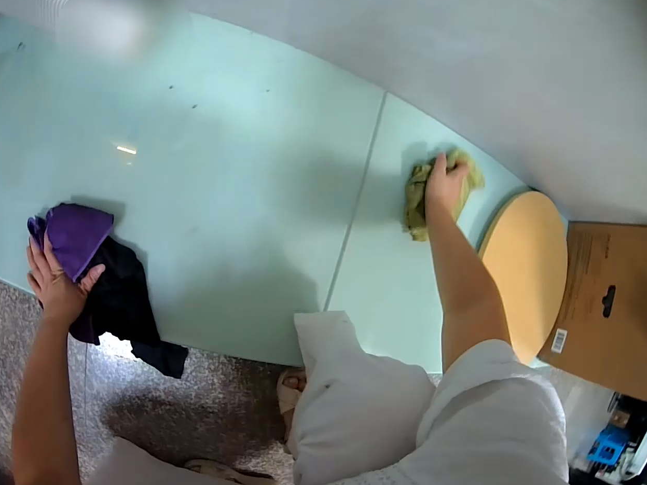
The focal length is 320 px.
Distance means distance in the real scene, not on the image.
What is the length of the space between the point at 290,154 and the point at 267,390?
43.9 cm

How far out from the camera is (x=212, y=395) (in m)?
0.533

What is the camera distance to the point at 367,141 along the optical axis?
0.506m

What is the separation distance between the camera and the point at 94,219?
336 mm

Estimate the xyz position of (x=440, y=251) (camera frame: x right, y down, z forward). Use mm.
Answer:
(166, 13, 434)

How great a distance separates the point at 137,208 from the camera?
39.0 cm

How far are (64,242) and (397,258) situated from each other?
51.7 cm

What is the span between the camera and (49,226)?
0.311 m

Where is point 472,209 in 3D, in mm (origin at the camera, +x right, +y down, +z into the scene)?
(309, -67, 608)

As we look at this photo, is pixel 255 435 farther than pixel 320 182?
Yes

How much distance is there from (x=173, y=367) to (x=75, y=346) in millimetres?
197

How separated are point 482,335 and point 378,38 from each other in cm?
40.4

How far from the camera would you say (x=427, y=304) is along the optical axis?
0.566 metres

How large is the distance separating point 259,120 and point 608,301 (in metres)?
0.978

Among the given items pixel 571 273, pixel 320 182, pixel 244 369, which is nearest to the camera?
pixel 320 182

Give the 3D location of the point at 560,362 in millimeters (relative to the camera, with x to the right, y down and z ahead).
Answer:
(699, 363, 697)

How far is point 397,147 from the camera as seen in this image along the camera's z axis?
53.4 cm

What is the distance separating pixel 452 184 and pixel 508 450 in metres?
0.447

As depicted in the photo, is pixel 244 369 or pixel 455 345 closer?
pixel 455 345

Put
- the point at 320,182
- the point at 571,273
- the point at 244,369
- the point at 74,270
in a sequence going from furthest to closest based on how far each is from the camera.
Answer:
the point at 571,273, the point at 244,369, the point at 320,182, the point at 74,270

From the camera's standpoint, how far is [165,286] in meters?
0.414

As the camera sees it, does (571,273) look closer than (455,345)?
No

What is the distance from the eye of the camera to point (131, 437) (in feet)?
1.552
